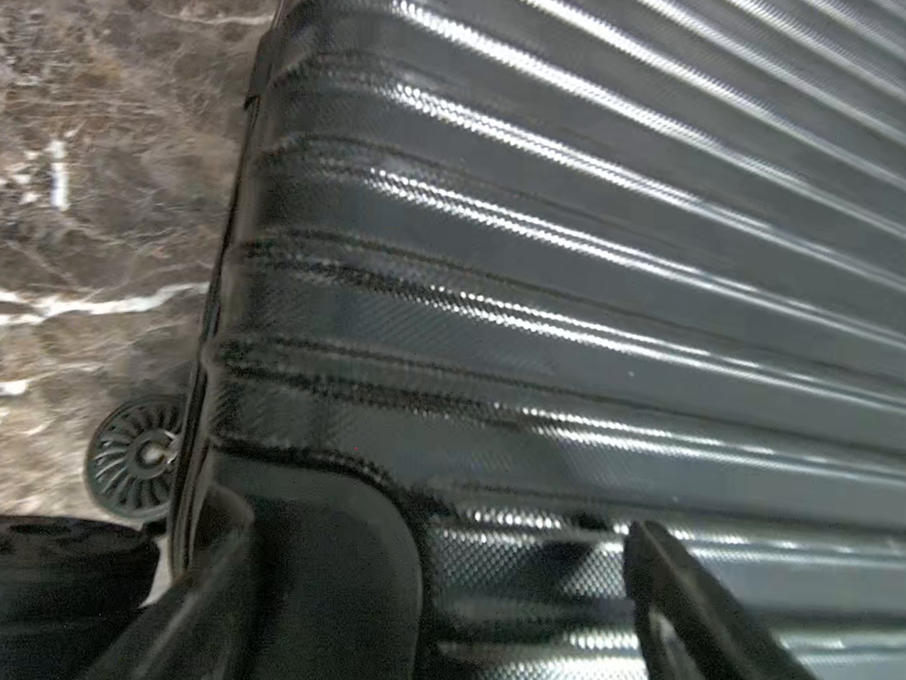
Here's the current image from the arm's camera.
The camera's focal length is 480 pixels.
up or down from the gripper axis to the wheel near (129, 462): down
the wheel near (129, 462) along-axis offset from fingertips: 11.8 centimetres
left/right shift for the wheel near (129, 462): 16.1 centimetres left
